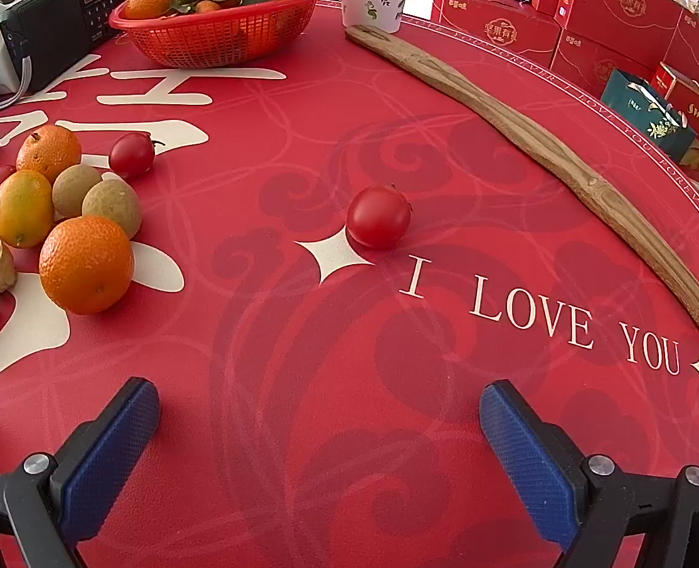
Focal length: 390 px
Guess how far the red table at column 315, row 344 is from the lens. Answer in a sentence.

In camera coordinates, the red table at column 315, row 344 has a depth of 12.5 centimetres.

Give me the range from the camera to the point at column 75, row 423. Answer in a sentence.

The scene depth at the point at column 75, row 423 is 9.9 centimetres.

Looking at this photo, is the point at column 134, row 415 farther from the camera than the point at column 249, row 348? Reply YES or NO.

NO

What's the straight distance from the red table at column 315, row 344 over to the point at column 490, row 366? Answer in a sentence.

From the red table at column 315, row 344 to the point at column 490, row 366 it is 6.0 centimetres.

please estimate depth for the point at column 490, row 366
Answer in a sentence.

The distance from the camera to the point at column 490, row 366 is 12.4 centimetres.

